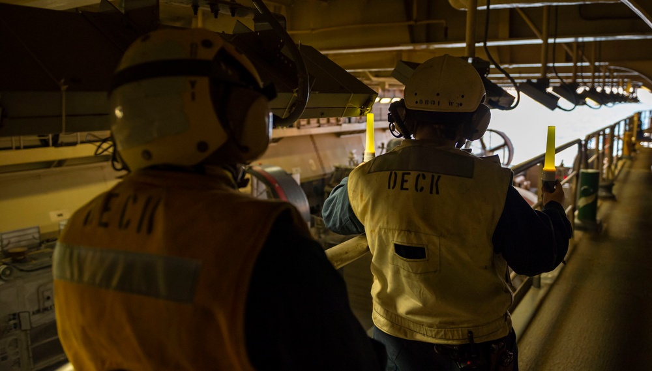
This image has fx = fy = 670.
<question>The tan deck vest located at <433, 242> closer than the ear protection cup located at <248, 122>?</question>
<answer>No.</answer>
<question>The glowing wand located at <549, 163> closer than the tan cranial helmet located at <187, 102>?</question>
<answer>No.</answer>
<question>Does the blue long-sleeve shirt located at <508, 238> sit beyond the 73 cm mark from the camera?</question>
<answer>Yes.</answer>
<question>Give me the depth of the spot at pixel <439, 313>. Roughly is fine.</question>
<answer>176 cm.</answer>
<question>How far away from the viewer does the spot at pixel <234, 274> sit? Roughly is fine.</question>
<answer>112 cm.</answer>
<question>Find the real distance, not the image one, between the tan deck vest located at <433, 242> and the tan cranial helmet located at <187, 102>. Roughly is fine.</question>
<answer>78 cm.</answer>
